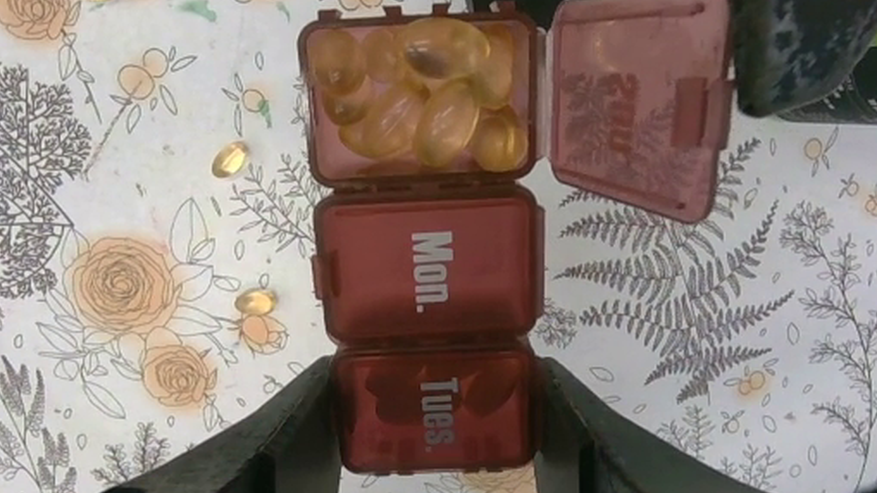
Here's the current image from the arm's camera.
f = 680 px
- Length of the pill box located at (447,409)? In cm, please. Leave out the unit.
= 4
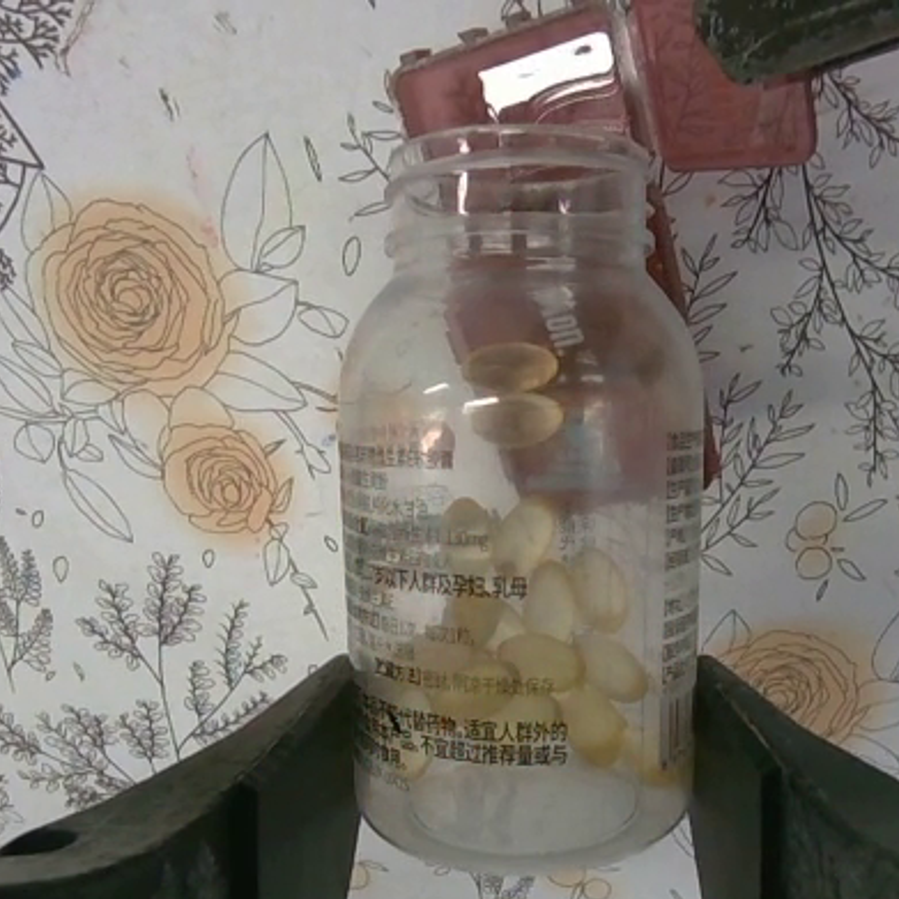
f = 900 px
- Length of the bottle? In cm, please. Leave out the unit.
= 9
